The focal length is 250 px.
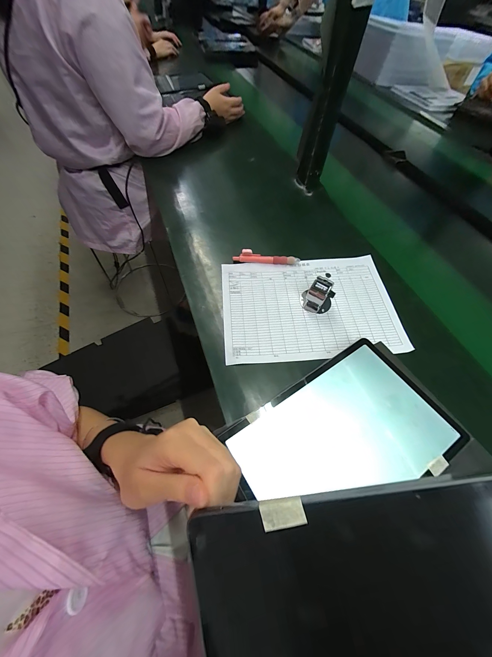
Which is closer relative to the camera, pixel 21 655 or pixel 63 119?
pixel 21 655

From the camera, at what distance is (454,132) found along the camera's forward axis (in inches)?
43.17

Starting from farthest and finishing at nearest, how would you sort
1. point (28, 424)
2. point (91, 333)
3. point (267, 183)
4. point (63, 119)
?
point (91, 333), point (63, 119), point (267, 183), point (28, 424)

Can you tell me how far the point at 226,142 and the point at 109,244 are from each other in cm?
55.4

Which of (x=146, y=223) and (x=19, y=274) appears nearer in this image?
(x=146, y=223)

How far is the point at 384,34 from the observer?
1.10 m

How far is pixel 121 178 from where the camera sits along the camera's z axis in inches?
30.86

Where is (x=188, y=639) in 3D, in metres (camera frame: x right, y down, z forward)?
(-0.071, 0.381, 0.304)

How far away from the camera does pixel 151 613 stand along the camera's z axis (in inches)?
8.98

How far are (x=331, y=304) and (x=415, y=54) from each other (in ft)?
5.28

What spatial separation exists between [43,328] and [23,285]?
0.53 meters

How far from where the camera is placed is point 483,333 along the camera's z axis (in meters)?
1.03

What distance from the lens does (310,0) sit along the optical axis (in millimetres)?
1537

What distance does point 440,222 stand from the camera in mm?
1004

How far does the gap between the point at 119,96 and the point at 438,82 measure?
1599 mm

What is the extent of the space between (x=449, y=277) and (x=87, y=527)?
138.1cm

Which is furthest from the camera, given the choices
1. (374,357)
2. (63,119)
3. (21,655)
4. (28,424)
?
(63,119)

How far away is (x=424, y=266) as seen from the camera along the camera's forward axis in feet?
3.66

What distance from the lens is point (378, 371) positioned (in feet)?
1.10

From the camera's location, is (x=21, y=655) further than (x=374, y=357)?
No

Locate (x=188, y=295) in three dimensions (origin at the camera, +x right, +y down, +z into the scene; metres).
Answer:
(-0.101, -0.059, 0.439)

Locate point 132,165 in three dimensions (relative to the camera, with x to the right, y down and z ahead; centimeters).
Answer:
(-36.0, -51.8, 78.8)

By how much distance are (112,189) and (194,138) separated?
30.6 cm
